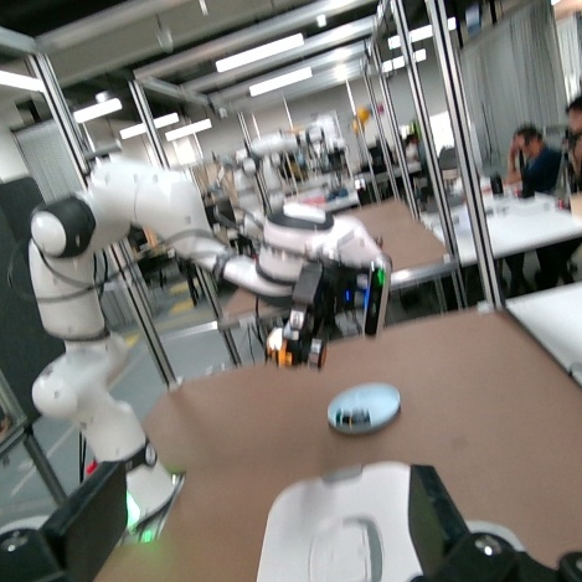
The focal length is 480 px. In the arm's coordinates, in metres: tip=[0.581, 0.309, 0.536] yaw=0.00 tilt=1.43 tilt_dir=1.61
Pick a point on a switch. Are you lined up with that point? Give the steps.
Switch: at (292, 349)
Where the gripper would land, going straight down: below the image
Gap right in the image ≈ -0.032 m
Gap up in the image ≈ 0.413 m
Image right, in the arm's axes = (cos(yaw), sin(yaw)) = (cos(0.00), sin(0.00)) = (1.000, 0.000)
Image up, in the arm's axes = (-sin(yaw), cos(yaw)) = (0.000, 1.000)
Move = gap right × image right + gap up × image up = -0.032 × (1.000, 0.000) + 0.413 × (0.000, 1.000) = (-0.032, 0.413) m
New position = tip + move = (0.581, 0.309) + (-0.032, 0.413) = (0.549, 0.722) m
Length of the move = √((-0.032)² + 0.413²) = 0.414 m
Lined up (within 0.02 m)? 0.414 ≥ 0.02, so no
